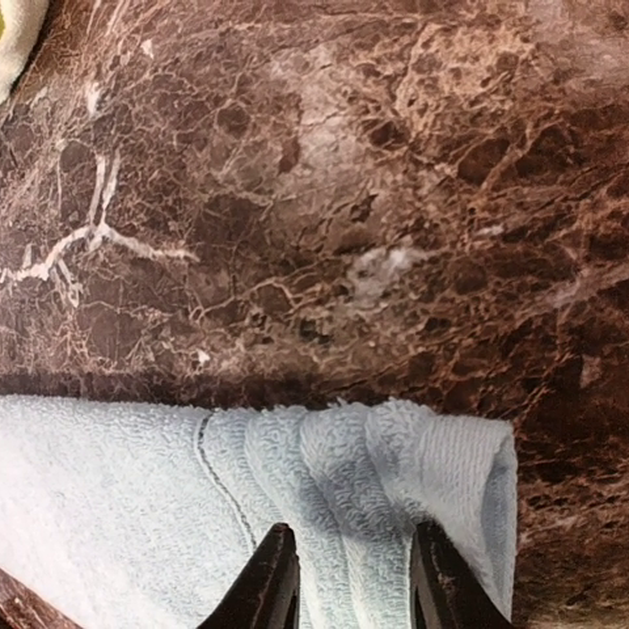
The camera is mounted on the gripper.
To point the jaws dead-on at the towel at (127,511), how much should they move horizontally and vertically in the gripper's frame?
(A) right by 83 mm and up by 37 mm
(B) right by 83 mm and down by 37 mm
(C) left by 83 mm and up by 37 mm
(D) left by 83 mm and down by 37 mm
D
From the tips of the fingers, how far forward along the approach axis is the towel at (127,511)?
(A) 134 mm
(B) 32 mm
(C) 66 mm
B
